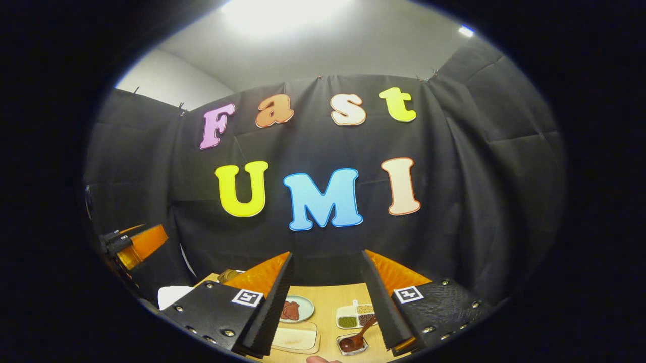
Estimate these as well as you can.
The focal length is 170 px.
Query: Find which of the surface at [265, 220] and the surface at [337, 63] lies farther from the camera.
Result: surface at [337, 63]
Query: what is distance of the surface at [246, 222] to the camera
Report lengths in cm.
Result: 71.8
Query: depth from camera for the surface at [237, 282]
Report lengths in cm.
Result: 7.9
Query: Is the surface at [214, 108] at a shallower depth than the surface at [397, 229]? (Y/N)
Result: N
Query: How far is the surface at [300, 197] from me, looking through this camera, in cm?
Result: 71.5
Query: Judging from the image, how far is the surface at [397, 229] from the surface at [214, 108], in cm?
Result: 136.2
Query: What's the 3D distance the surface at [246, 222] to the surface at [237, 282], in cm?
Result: 72.8
